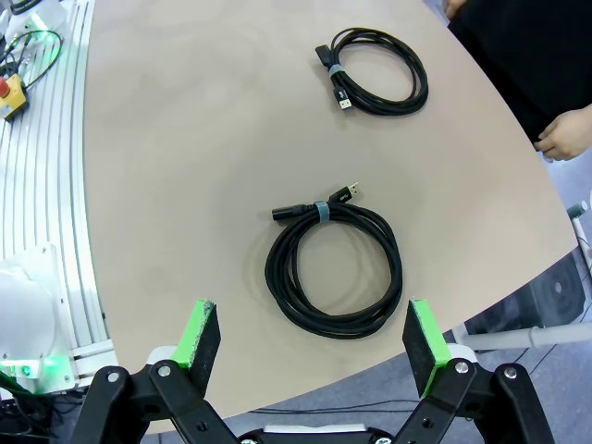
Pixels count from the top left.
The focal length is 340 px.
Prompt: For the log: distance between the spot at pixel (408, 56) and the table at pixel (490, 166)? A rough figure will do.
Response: The actual distance between the spot at pixel (408, 56) and the table at pixel (490, 166) is close to 0.19 m.

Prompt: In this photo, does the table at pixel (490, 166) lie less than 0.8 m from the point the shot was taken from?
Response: Yep.

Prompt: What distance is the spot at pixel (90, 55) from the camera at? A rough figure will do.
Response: The camera's distance to the spot at pixel (90, 55) comes out to 0.42 m.

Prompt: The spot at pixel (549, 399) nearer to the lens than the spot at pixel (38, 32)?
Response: Nope.

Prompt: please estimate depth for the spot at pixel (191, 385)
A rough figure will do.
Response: In camera coordinates, the spot at pixel (191, 385) has a depth of 0.08 m.

